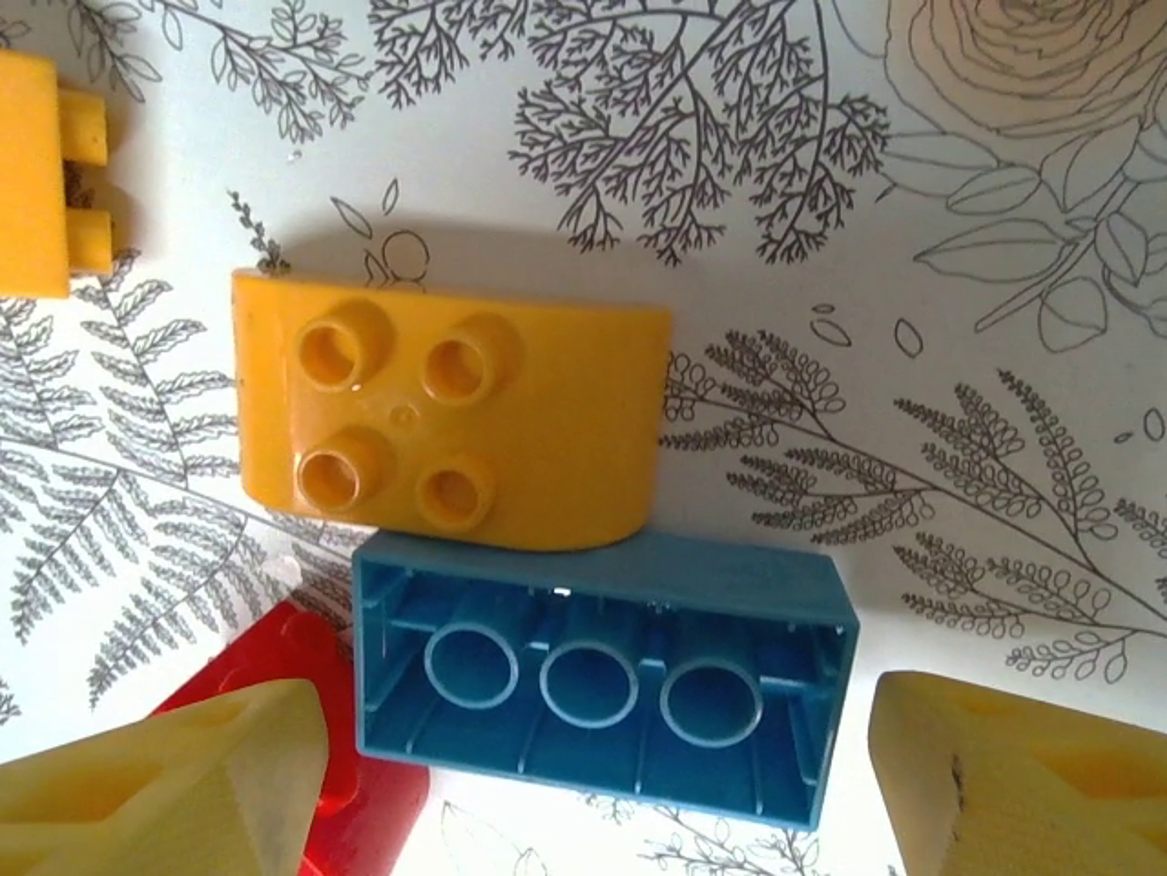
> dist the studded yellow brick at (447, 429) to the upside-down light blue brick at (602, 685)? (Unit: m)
approximately 0.040 metres
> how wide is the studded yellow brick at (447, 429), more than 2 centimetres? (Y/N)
Y
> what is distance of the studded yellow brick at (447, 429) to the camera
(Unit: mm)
approximately 89 millimetres
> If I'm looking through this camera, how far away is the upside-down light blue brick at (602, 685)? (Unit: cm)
approximately 9.6 centimetres
